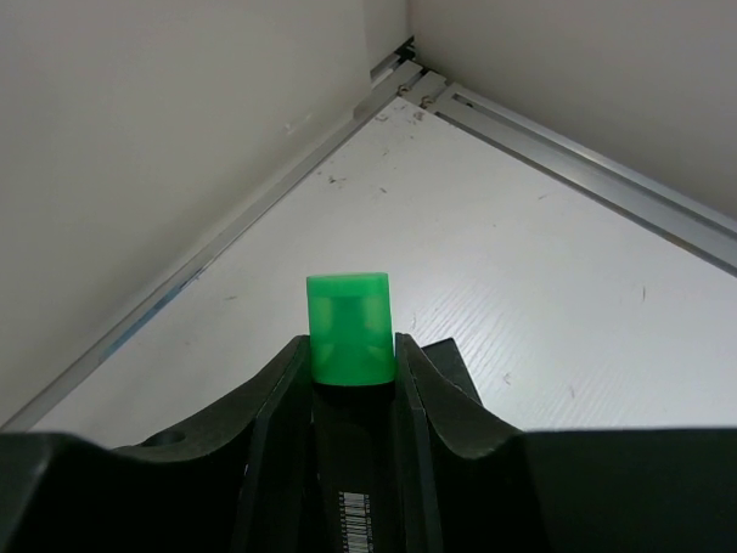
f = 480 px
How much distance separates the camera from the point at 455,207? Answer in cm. 38.6 centimetres.
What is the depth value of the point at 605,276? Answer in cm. 34.3 centimetres.
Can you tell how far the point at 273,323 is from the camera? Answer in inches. 13.9 inches.
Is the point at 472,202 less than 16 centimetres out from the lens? No.
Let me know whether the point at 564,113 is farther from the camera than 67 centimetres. No.
